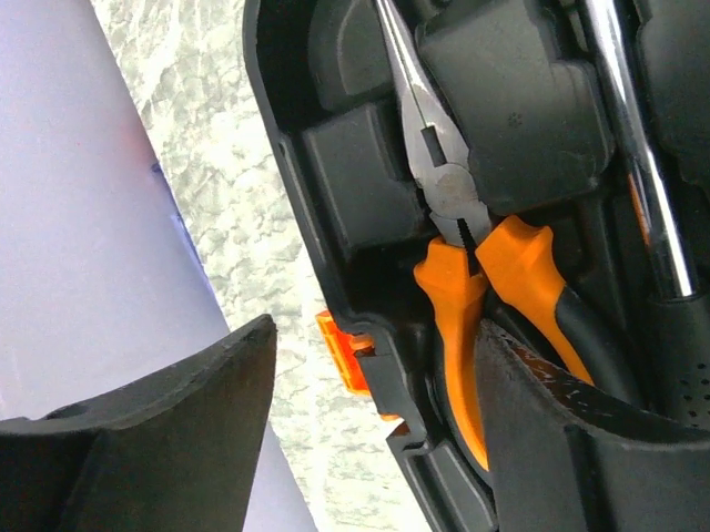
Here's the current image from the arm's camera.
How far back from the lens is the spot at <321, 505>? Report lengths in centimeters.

26.1

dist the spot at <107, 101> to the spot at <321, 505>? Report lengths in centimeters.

23.5

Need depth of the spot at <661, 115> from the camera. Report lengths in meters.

0.093

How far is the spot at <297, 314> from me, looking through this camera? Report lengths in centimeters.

21.0

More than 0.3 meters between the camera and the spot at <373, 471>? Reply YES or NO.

NO

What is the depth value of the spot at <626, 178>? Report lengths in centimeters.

11.0

